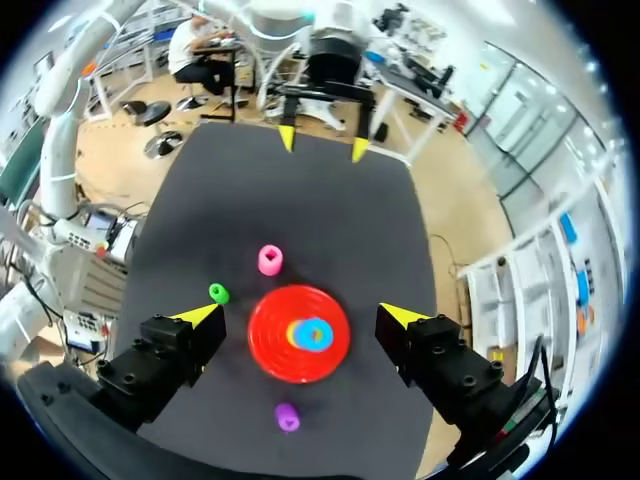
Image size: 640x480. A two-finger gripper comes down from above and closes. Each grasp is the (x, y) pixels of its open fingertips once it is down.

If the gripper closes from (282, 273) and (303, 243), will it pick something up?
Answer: No

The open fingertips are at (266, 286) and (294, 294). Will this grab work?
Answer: No

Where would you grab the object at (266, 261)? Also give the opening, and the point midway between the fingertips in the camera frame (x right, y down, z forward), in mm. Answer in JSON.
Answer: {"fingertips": [[254, 260], [286, 263]], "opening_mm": 57, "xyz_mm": [-65, 49, 359]}

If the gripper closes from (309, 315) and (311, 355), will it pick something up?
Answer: Yes

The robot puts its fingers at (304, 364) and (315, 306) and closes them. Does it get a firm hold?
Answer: Yes

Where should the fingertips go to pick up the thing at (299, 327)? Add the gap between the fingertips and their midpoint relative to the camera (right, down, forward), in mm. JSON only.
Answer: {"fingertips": [[309, 313], [310, 357]], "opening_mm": 60, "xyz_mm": [2, 131, 251]}

